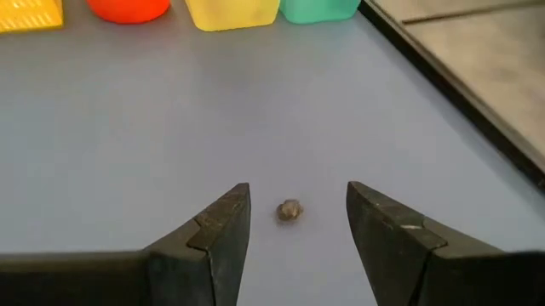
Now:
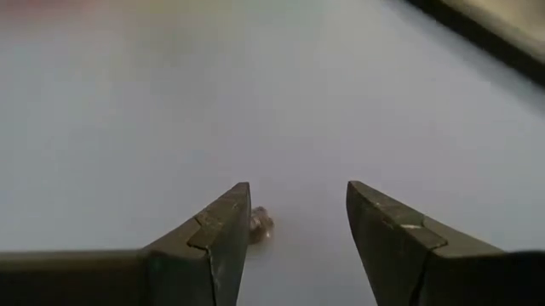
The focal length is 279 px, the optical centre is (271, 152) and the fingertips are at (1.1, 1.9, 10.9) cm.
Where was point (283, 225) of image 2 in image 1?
[311, 212]
